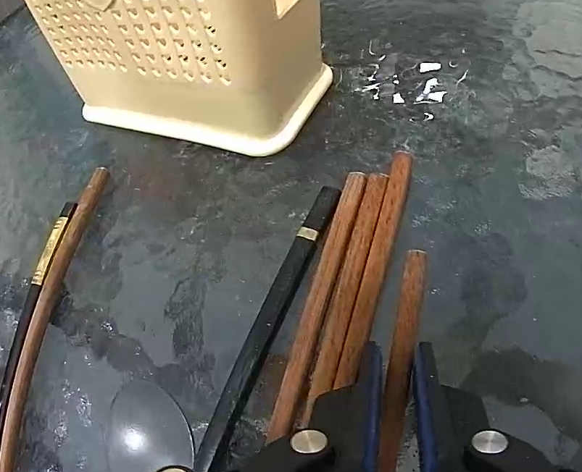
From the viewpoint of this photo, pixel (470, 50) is 20.4 cm away.
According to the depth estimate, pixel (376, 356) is 11.5 cm from the camera.
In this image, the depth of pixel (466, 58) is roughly 20.1 cm.
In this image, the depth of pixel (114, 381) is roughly 14.4 cm.
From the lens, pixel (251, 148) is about 18.2 cm away.
